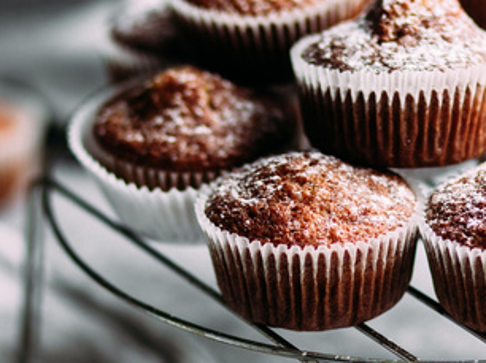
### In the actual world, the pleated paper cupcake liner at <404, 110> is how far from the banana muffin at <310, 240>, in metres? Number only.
0.06

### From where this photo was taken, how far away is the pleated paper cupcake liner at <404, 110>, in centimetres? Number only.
54

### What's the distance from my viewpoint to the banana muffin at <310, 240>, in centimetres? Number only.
51

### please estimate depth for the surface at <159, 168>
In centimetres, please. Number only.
56

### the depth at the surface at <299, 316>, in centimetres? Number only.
53

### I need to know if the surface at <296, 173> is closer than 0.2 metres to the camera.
no

